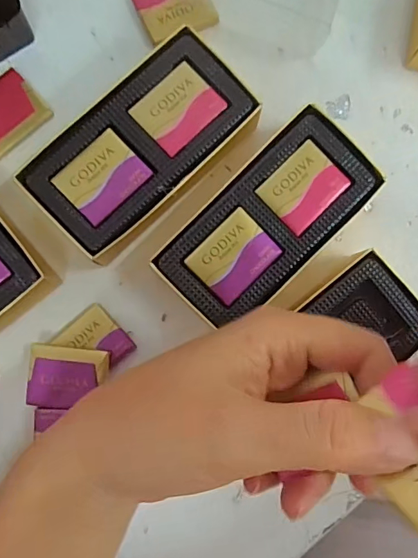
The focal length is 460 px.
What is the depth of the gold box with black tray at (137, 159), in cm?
23.6
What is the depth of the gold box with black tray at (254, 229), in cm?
24.0
